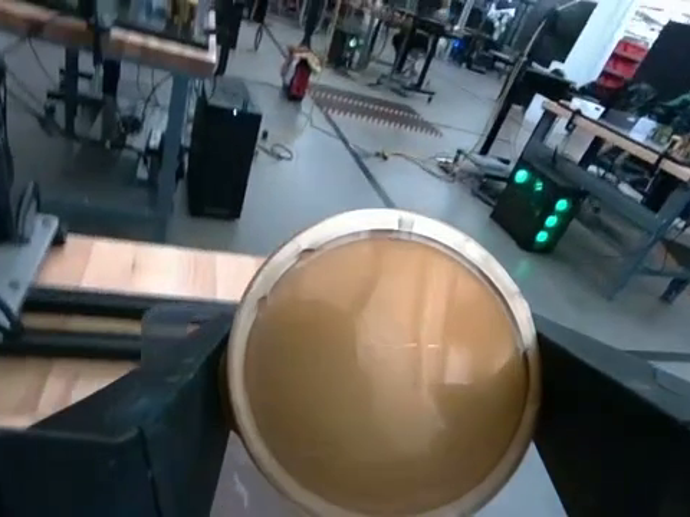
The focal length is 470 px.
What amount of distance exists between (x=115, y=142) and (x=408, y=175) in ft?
7.711

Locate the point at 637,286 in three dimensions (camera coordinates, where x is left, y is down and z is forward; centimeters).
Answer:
(-208.0, 19.9, 339.0)

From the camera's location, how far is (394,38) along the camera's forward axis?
5.186 metres

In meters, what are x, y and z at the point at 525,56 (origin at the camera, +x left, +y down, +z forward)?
(-1.495, -1.679, 3.928)

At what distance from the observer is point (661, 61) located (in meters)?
3.594

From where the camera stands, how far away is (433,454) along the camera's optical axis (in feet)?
0.264

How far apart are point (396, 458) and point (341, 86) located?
18.292 ft

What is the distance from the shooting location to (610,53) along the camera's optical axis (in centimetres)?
402.5

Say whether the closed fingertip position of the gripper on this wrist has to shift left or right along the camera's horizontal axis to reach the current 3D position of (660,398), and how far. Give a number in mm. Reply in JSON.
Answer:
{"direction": "right", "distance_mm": 39}

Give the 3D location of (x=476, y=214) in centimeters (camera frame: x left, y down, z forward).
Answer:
(-101.1, -33.9, 365.1)

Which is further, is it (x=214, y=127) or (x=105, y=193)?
(x=214, y=127)

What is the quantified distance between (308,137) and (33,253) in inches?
142.90

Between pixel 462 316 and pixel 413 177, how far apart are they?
3.911 m

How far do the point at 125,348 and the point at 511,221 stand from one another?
3.435m

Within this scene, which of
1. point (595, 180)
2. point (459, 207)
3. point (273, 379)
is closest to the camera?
point (273, 379)

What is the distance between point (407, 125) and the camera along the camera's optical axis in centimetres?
488.1

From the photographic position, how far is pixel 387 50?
17.560 ft

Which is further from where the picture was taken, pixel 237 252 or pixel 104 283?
pixel 237 252

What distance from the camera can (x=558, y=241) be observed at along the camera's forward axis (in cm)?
366.1

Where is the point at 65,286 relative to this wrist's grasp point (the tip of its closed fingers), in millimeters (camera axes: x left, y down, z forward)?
(284, 9, 341)

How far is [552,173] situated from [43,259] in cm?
345.4

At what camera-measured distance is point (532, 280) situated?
2976mm

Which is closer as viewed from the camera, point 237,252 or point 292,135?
point 237,252

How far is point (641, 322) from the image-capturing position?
114.99 inches

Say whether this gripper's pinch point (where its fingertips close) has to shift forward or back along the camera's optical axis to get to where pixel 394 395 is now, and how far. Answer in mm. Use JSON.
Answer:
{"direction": "back", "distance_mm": 28}

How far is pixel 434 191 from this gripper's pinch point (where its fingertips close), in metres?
3.763

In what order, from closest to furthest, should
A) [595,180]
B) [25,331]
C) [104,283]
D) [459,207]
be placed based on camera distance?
[25,331] < [104,283] < [595,180] < [459,207]
